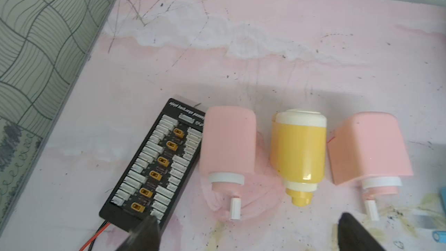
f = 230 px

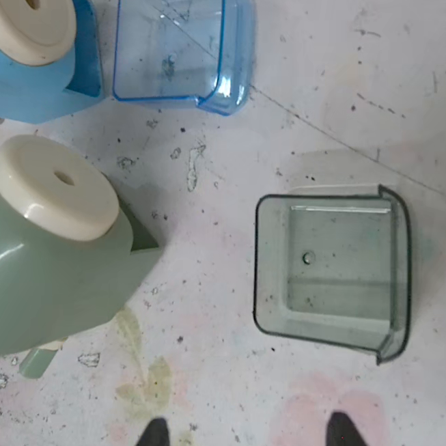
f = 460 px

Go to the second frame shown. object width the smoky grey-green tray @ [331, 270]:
66 millimeters
